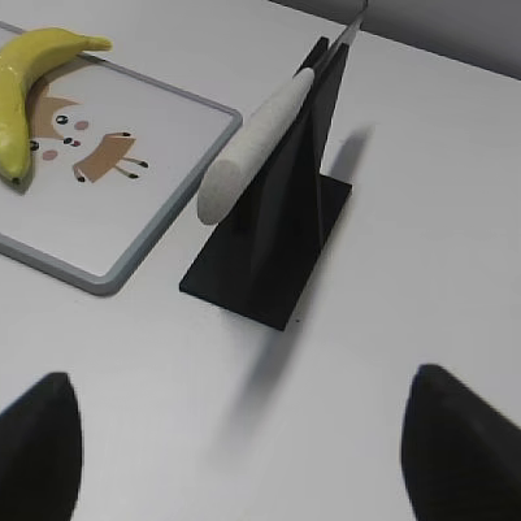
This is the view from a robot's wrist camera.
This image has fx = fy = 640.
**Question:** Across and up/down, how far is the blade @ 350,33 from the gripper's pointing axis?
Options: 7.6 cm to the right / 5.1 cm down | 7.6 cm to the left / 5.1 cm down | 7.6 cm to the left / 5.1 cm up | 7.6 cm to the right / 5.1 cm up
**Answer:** 7.6 cm to the right / 5.1 cm up

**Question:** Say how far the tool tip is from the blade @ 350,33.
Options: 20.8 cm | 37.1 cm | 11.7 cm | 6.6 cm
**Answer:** 37.1 cm

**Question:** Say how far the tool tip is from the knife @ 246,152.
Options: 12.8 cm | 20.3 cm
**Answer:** 20.3 cm

